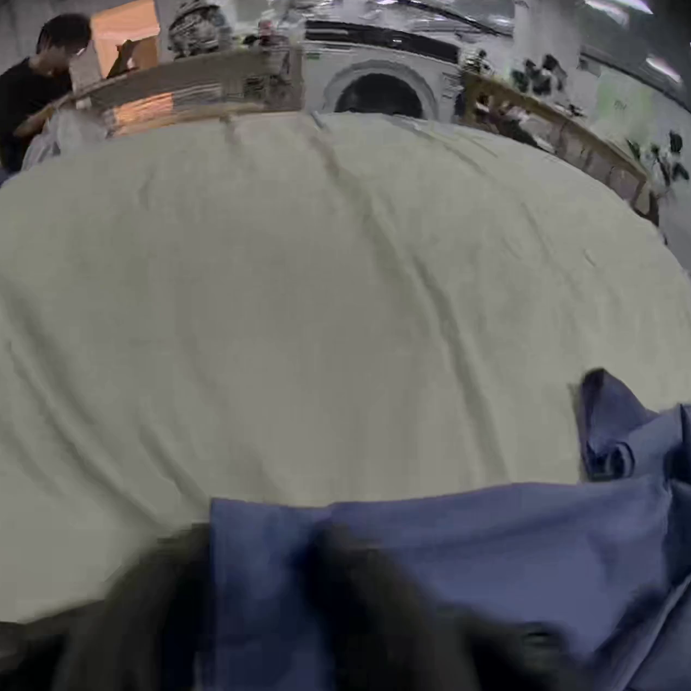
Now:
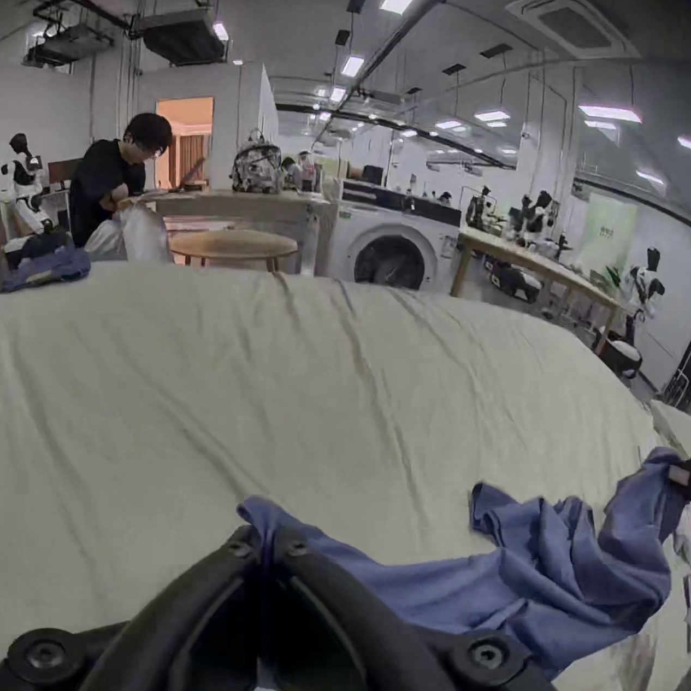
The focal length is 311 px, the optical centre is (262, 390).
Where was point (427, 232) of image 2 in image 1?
[421, 69]
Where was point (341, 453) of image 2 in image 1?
[294, 319]
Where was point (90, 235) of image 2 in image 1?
[24, 156]
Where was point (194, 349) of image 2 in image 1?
[72, 215]
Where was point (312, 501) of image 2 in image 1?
[213, 446]
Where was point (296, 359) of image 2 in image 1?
[223, 184]
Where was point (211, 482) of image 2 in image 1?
[23, 426]
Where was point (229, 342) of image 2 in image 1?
[122, 191]
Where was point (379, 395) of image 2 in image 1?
[374, 212]
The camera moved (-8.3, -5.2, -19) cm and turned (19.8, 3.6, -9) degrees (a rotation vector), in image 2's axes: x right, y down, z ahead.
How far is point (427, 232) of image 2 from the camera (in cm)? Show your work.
In image 1: (421, 69)
Lens distortion: too large to triangulate
Estimated depth: about 116.4 cm
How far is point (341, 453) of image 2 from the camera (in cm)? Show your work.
In image 1: (294, 319)
Lens distortion: small
Corrected for the turn = (294, 319) rotated by (-19.8, -3.6, 9) degrees = (276, 432)
Shift in x = 276 - 341 = -65 px
Pixels from centre = 276 - 262 = 14 px
Depth = (focal length * move right - pixels from centre * move ahead) / shift = (311 * (-8.3) - 14 * (-19)) / (-65) = (-2581.3 - (-266)) / (-65) = -2315.3 / (-65) = 35.6 cm
